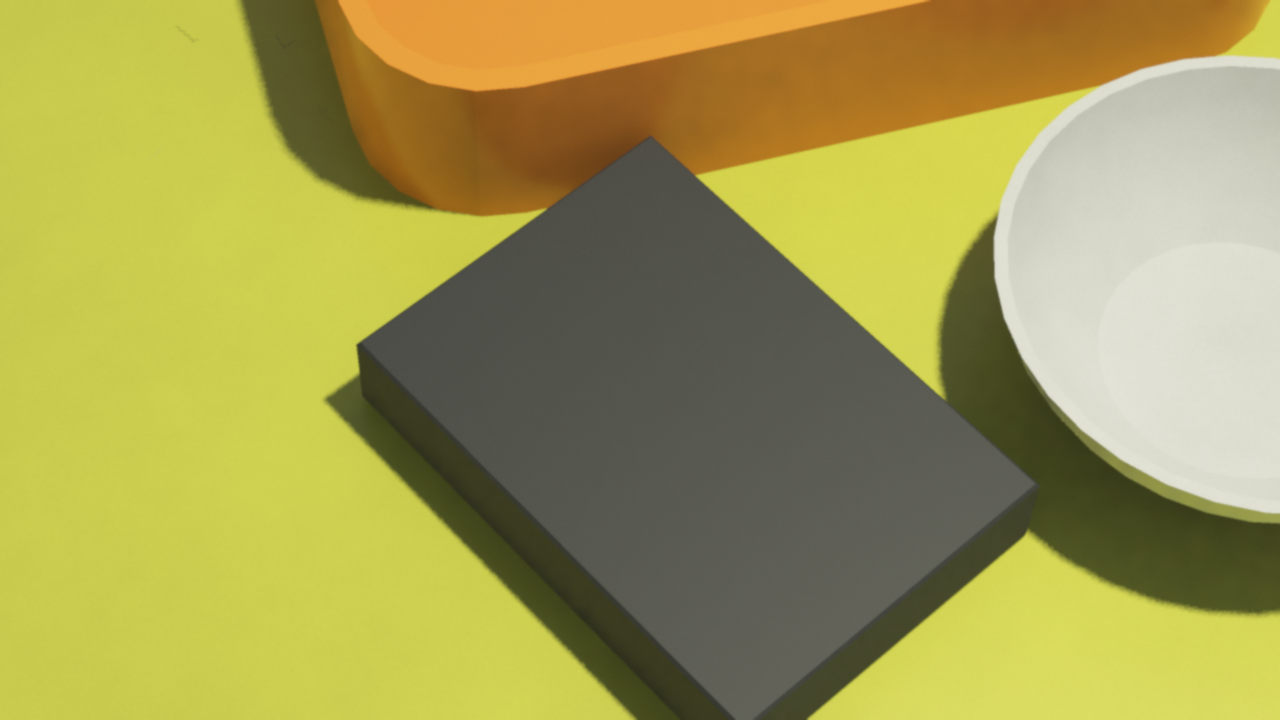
Question: How far is pixel (1271, 133) from where the picture was taken (mm)? Reply in plain English.
Answer: From the lens, pixel (1271, 133) is about 644 millimetres away.

Question: Camera-to-pixel (571, 118) range (mm)? Reply in plain English.
Answer: From where the picture was taken, pixel (571, 118) is about 629 millimetres away.

Question: dist the box located at (695, 444) to pixel (951, 25) (mm)? Reply in plain English.
Answer: The segment joining the box located at (695, 444) and pixel (951, 25) has a length of 124 millimetres.

Question: Quick one: depth of the box located at (695, 444) (mm)? Reply in plain English.
Answer: Seen from the camera, the box located at (695, 444) lies at a depth of 594 millimetres.

Question: Depth to pixel (137, 609), please. Give it in mm. Reply in plain English.
Answer: Pixel (137, 609) lies at roughly 596 millimetres from the camera.

Question: From where this photo was taken, how far away is pixel (637, 150) (mm)? Reply in plain English.
Answer: The range from the camera to pixel (637, 150) is 637 millimetres.

Question: What's the depth to pixel (569, 262) (mm)? Reply in plain English.
Answer: Seen from the camera, pixel (569, 262) lies at a depth of 619 millimetres.

Question: Please verify whether the lens is less than 1000 millimetres from pixel (951, 25). Return a boolean.
Answer: True

